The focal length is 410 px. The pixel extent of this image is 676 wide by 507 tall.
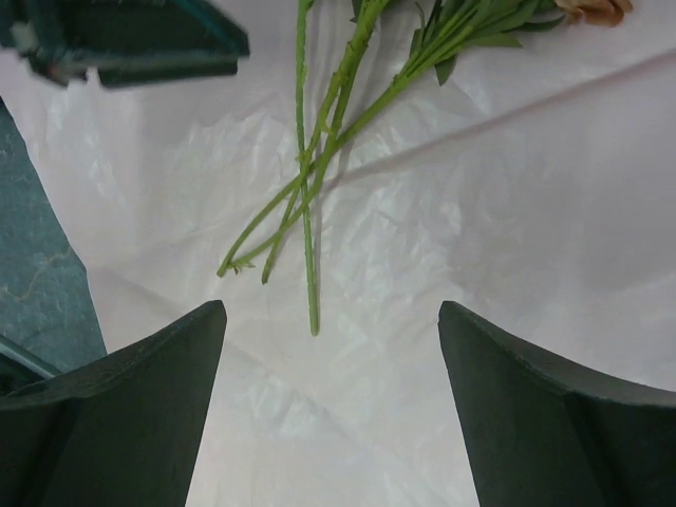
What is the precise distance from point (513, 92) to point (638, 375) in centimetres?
17.3

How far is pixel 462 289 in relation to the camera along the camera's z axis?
256 mm

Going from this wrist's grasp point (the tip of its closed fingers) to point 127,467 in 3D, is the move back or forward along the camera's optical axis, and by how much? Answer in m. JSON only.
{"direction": "back", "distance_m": 0.069}

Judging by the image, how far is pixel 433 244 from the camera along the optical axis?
0.262 metres

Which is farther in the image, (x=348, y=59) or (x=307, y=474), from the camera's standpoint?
(x=307, y=474)

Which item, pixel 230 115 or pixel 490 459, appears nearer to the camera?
pixel 490 459

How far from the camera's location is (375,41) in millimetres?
269

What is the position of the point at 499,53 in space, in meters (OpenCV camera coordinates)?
(0.095, -0.117, 0.237)

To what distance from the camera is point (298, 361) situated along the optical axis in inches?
12.62

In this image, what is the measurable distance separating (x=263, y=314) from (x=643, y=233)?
0.839ft

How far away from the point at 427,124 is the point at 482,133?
0.113 ft

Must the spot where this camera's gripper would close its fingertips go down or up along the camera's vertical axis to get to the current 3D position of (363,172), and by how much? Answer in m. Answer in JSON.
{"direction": "up", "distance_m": 0.076}

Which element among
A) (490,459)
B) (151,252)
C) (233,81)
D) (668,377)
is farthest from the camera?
(151,252)

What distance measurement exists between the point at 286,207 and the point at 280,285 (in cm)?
6.1

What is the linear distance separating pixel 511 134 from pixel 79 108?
14.01 inches

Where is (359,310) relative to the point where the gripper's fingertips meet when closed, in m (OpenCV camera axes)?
(0.019, 0.018, 0.143)

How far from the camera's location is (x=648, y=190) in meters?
0.213

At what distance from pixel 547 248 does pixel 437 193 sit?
0.071 meters

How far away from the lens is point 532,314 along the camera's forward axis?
24.4 cm

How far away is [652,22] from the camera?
0.206m

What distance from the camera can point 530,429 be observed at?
80 millimetres

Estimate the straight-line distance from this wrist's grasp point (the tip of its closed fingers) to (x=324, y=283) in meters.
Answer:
0.154

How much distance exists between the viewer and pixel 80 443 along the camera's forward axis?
0.066 meters

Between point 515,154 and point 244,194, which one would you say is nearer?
point 515,154

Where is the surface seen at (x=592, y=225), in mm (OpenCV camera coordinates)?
(140, -16, 224)

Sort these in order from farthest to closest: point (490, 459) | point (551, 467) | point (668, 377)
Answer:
point (668, 377) > point (490, 459) > point (551, 467)

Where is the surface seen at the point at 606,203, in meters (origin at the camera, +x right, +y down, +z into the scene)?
(0.146, -0.028, 0.220)
